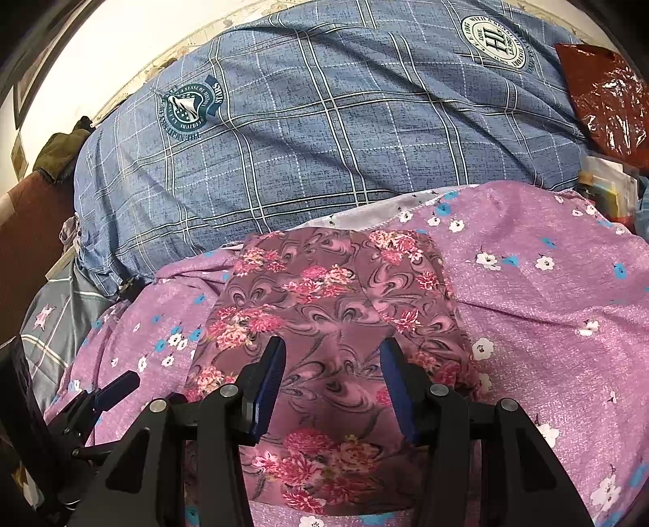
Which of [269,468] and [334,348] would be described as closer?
[269,468]

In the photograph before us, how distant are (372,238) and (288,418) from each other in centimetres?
19.4

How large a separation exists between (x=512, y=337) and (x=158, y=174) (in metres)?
0.548

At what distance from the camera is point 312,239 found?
0.937ft

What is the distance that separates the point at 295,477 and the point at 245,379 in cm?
7.3

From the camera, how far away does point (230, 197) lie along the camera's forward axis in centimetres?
34.8

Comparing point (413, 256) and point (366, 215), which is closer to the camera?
point (413, 256)

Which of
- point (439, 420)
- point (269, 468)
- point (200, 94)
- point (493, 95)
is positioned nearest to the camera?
point (439, 420)

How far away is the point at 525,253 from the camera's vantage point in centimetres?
21.2

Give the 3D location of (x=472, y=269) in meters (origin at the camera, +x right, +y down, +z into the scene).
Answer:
(0.138, -0.008, 0.211)

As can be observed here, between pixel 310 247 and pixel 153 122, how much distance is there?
0.404 meters

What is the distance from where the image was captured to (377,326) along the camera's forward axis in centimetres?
17.0

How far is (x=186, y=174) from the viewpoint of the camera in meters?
0.347

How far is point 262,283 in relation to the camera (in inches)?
9.95

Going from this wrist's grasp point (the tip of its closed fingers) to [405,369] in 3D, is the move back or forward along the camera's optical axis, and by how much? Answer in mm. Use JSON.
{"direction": "back", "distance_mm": 41}

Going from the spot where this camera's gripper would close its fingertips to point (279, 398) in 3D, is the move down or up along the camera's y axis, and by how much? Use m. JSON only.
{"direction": "down", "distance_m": 0.041}

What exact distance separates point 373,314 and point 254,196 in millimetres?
262

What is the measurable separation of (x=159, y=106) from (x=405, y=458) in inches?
22.84

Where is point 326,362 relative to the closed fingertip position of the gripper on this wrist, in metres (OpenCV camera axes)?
(-0.003, 0.019, 0.027)

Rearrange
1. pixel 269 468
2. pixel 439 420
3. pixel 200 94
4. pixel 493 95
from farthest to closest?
pixel 200 94, pixel 493 95, pixel 269 468, pixel 439 420

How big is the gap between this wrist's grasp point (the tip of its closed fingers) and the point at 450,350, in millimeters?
71

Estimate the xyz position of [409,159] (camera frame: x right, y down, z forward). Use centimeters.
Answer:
(10.8, -15.9, 29.4)

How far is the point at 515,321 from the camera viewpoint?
6.55 inches

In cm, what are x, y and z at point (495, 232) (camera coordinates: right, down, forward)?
(19.6, -5.3, 24.2)

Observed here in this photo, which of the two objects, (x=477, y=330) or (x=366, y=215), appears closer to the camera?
(x=477, y=330)

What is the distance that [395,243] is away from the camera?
25.3 cm

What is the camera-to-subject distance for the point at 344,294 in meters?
0.218
